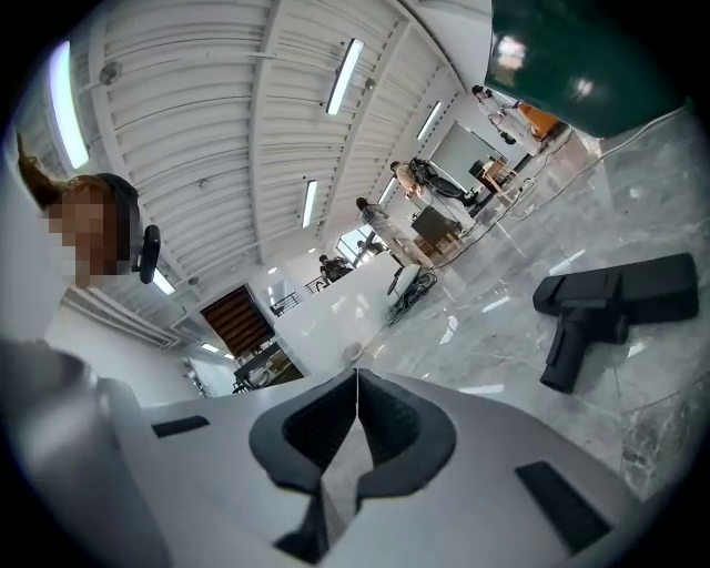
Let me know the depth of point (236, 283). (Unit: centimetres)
approx. 350 centimetres
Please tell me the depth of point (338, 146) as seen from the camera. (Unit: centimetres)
approx. 285 centimetres
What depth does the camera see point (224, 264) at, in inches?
approx. 124 inches
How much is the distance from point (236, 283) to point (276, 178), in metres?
approx. 2.56 metres
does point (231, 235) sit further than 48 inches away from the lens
yes
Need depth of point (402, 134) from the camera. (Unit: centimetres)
approx. 355 centimetres
